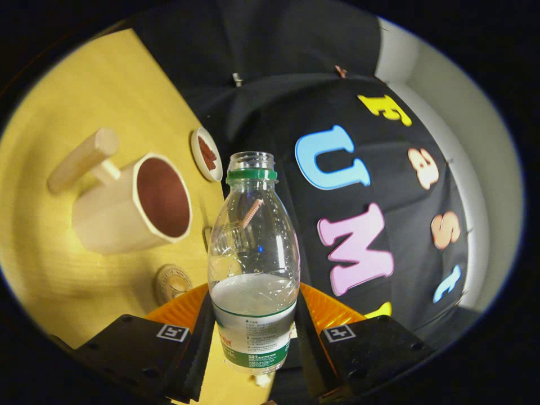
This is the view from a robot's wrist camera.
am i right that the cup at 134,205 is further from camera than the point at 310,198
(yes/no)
no

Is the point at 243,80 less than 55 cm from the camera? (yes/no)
no

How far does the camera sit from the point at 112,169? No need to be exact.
around 9 cm

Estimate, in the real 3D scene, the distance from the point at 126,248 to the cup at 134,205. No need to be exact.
around 5 cm

